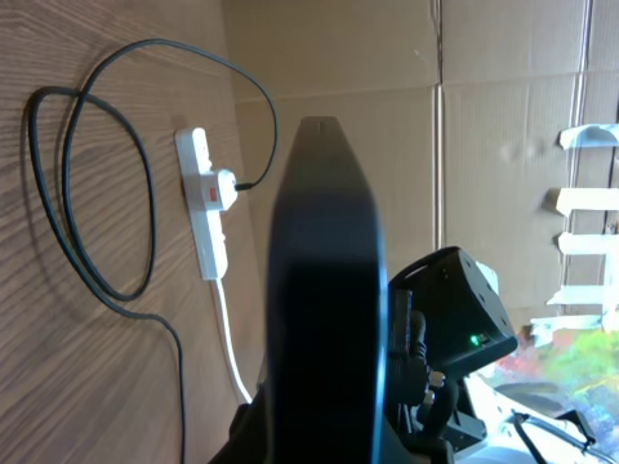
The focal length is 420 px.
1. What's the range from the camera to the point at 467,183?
About 94.5 cm
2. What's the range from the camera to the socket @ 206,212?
About 56.1 cm
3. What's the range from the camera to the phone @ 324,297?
About 5.3 cm
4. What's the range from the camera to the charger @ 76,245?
About 30.4 cm
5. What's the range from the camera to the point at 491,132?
About 90.8 cm
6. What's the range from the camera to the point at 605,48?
About 85.0 cm
